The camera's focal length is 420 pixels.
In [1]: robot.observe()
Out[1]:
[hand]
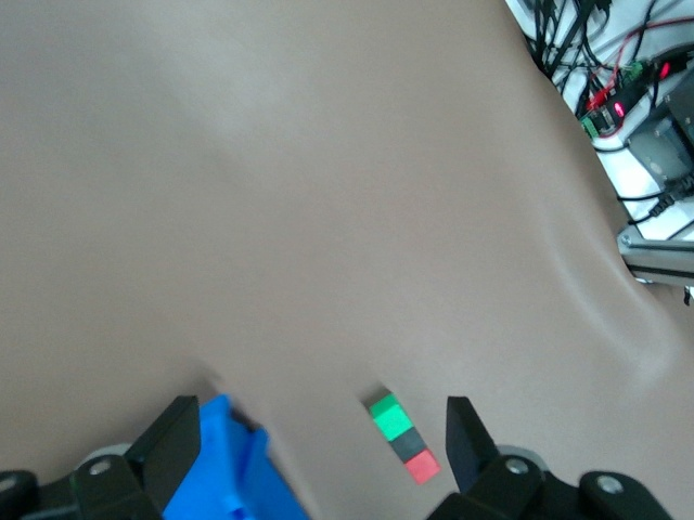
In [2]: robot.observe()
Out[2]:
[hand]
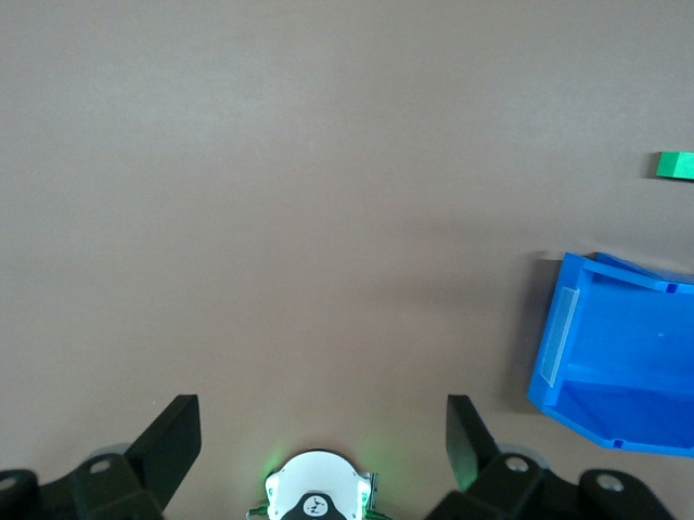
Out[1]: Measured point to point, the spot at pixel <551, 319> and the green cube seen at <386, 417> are 260 mm apart.
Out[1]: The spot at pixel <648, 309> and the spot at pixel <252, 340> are 537 mm apart.
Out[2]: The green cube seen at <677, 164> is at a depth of 577 mm.
